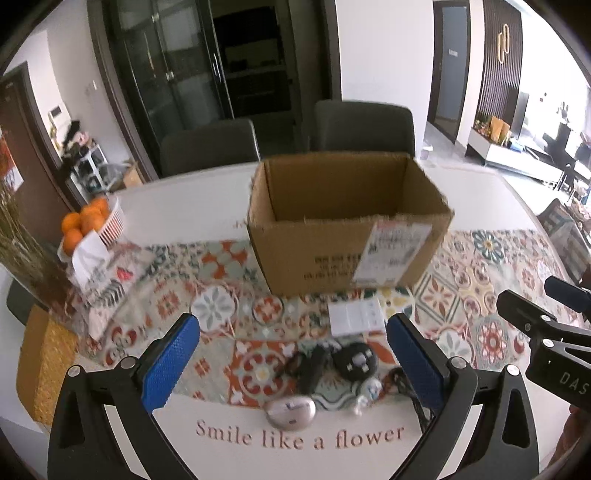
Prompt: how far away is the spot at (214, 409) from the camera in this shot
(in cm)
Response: About 24.4 cm

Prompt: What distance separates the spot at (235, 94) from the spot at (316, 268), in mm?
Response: About 3350 mm

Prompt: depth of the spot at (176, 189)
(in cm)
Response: About 59.3 cm

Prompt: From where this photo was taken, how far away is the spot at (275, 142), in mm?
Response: About 2272 mm

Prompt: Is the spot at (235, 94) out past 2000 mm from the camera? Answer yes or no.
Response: Yes

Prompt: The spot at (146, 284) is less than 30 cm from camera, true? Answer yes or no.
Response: No

